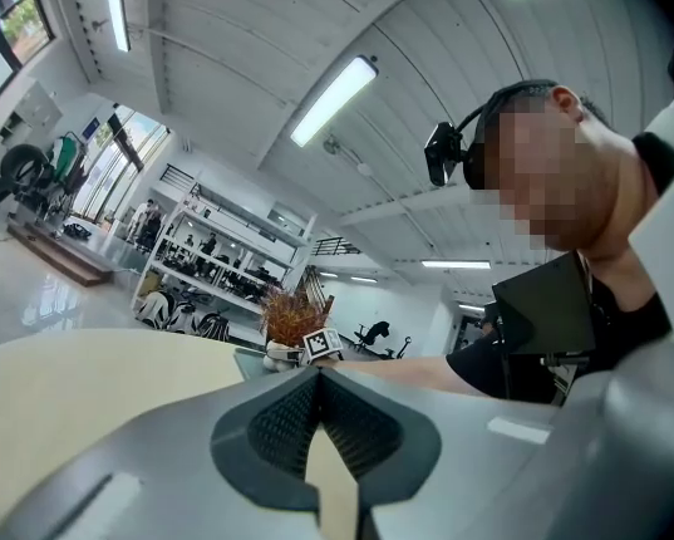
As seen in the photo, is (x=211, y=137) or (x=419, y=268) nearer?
(x=211, y=137)

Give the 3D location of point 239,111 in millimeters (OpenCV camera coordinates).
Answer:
(-1259, -2161, 1901)

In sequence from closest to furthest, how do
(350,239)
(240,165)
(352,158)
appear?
(352,158) → (240,165) → (350,239)

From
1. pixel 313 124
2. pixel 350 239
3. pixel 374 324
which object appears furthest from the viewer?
pixel 374 324

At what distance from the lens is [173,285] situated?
2533 mm

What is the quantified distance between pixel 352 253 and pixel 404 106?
4.189 m

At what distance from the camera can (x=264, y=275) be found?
2.703 m

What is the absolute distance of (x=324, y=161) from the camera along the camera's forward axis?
2.530 meters

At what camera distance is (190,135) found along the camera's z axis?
219.2cm

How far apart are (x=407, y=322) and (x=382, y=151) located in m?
4.145

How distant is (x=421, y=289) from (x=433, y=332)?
1.159 metres

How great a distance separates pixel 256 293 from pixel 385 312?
384.8 centimetres

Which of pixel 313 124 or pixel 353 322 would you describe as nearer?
pixel 313 124

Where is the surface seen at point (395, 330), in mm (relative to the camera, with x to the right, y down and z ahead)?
(1601, 1627, 4901)

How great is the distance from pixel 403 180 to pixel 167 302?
3263mm

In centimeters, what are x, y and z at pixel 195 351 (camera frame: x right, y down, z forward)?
(-37.7, 22.0, 40.4)

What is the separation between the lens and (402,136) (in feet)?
5.715

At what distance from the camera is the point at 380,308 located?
534.2cm

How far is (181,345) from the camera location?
1.258 feet

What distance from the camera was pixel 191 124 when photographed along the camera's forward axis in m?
2.137

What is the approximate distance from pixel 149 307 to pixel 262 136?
2.707 meters

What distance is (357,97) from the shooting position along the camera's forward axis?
145.4 centimetres
